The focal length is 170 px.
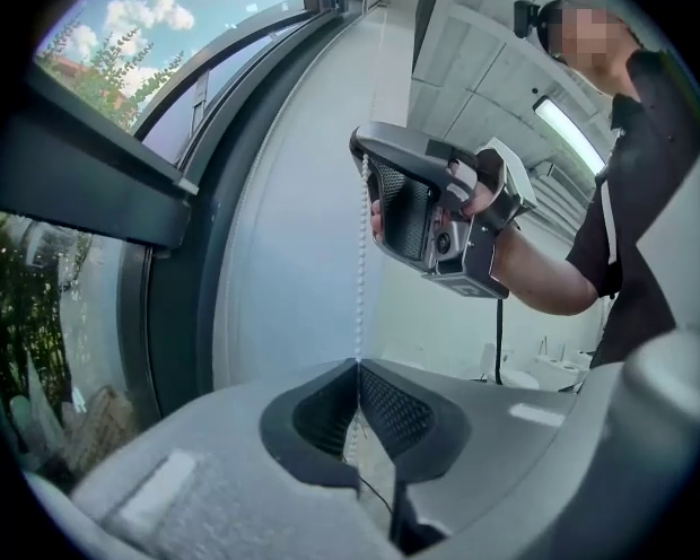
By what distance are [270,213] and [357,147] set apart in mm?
164

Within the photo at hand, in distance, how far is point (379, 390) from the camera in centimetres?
8.2

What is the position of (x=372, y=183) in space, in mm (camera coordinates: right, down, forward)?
(21, -94, 152)

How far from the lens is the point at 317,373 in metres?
0.085

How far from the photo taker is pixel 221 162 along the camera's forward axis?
188 mm

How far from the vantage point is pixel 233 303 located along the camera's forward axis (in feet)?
0.736

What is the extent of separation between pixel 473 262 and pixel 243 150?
1.077 feet

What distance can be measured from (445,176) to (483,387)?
14.0 centimetres

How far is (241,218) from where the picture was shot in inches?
8.71

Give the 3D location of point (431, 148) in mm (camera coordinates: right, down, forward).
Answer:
(62, -100, 102)

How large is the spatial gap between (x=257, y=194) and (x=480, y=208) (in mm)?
281

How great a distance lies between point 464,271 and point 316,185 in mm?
221

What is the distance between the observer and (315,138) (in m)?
0.230

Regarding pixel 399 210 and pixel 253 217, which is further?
pixel 253 217

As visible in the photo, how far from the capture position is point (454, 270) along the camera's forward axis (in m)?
0.127

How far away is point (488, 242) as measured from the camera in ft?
0.375

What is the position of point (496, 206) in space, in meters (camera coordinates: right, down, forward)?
(0.114, -0.058, 0.103)

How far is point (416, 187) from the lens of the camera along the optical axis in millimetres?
147

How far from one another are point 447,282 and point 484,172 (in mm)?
104

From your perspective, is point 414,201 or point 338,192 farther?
point 338,192

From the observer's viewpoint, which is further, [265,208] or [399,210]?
[265,208]
